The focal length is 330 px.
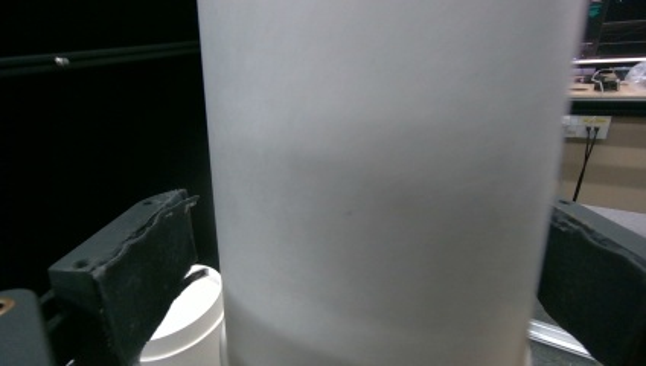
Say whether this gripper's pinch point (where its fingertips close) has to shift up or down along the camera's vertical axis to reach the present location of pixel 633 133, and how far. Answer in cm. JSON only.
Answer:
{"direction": "up", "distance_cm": 17.1}

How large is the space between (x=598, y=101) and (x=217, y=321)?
1016 millimetres

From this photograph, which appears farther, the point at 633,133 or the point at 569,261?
the point at 633,133

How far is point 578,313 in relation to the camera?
7.0 centimetres

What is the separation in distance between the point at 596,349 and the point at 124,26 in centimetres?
113.2

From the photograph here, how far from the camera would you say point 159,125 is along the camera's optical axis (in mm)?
1044

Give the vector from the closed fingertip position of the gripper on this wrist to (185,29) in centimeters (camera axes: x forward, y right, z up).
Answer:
(95.2, -45.1, 50.1)

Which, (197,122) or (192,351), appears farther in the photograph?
(197,122)

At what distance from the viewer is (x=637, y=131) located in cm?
108.8

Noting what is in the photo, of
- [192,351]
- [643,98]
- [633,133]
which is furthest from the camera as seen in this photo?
[633,133]

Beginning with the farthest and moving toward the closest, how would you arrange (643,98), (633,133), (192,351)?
(633,133) → (643,98) → (192,351)

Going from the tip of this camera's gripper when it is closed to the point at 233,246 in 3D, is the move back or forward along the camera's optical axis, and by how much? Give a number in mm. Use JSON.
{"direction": "back", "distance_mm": 46}

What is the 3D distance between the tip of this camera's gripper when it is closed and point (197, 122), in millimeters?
1162

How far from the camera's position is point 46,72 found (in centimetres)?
77.4

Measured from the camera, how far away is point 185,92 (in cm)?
109.6

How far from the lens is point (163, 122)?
105.5 cm

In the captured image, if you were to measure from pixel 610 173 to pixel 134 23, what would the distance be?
64.12 inches

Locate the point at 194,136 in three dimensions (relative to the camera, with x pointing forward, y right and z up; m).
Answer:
(1.161, -0.448, 0.163)

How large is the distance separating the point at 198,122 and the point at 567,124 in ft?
4.29

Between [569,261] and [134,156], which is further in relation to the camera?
[134,156]

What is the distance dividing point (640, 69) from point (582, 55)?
0.28 meters

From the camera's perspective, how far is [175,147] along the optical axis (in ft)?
3.63

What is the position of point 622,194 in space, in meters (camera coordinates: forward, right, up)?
(1.176, 1.075, -0.042)

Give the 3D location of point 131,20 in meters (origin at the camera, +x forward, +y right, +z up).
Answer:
(0.919, -0.532, 0.454)

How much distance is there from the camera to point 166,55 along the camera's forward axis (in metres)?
1.01

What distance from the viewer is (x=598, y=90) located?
1.12 meters

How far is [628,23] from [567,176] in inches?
24.92
